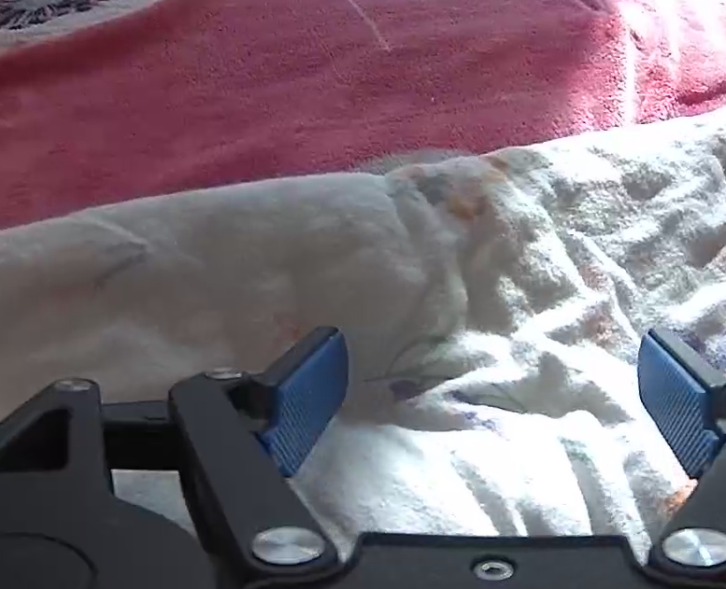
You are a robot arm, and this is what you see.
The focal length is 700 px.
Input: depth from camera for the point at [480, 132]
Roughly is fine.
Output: Close to 294 mm.
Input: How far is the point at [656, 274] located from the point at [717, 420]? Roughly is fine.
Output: About 121 mm apart.
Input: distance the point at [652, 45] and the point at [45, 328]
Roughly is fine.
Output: Best guess: 377 mm.
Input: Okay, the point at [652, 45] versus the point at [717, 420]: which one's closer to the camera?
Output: That would be the point at [717, 420].
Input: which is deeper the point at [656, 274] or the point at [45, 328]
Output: The point at [656, 274] is the more distant one.
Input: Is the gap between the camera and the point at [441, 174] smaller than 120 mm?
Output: Nope.
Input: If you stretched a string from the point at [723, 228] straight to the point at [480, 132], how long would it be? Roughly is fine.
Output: 118 mm
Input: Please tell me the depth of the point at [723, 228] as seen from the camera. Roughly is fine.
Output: 215 mm.
